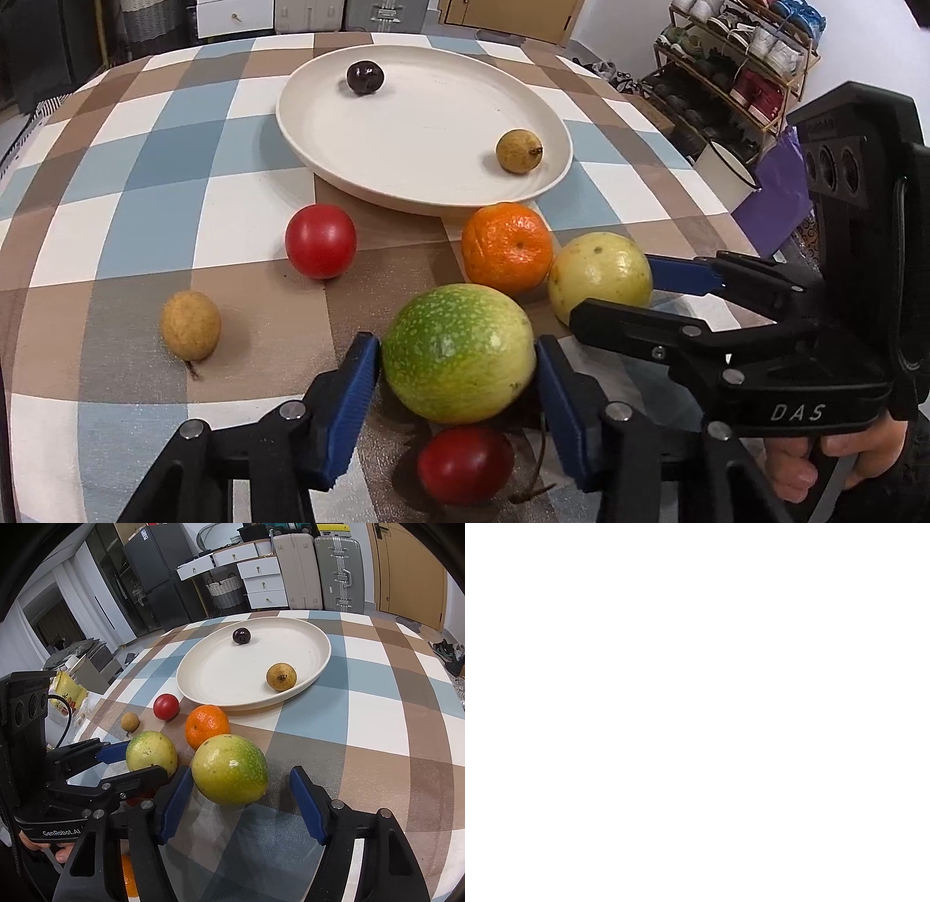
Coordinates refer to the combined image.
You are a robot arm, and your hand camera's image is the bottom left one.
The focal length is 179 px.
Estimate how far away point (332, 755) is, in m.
0.127
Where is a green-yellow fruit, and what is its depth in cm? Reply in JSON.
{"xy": [151, 752], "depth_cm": 12.5}
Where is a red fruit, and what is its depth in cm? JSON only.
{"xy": [165, 706], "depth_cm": 18.8}
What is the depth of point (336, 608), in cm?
102.7
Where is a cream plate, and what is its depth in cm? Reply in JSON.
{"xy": [203, 689], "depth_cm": 21.6}
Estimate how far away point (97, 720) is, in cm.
28.6
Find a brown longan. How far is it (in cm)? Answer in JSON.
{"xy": [281, 676], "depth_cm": 15.8}
